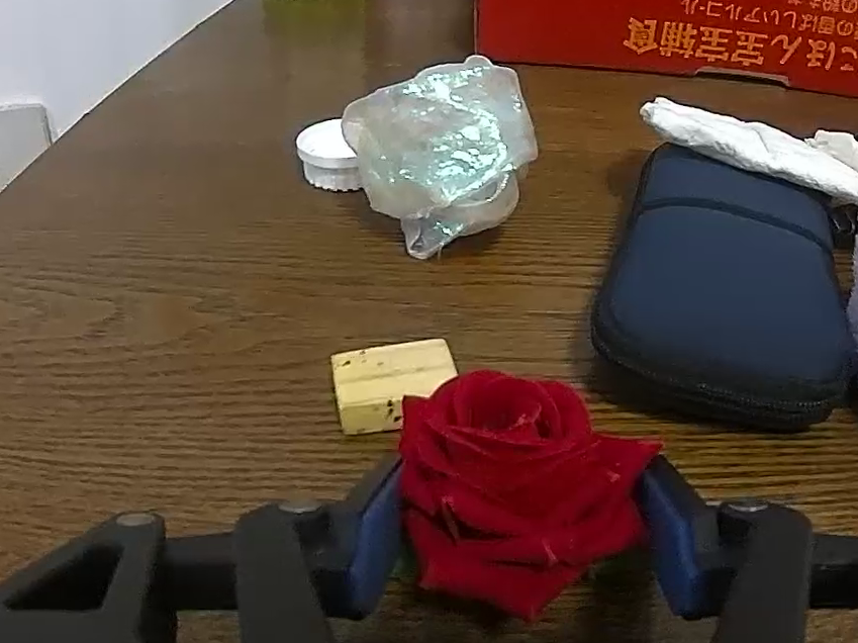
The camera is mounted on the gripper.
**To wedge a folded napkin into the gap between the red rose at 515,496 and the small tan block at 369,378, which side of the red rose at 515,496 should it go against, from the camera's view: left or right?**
Left.

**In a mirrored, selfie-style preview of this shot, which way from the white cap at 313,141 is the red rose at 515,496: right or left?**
Left.

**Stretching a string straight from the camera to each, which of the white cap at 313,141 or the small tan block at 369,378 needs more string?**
The white cap.

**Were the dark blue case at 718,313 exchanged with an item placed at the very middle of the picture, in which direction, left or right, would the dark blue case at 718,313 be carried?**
Left.

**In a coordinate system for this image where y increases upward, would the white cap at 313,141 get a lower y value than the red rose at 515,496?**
No.

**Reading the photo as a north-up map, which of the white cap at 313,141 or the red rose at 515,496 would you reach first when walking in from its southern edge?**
The red rose.

